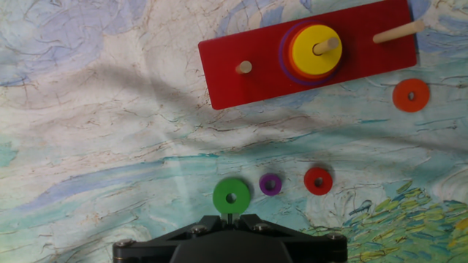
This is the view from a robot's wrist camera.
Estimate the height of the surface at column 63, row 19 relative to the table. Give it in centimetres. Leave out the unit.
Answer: 0.0
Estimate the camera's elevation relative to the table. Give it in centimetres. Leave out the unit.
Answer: 29.1
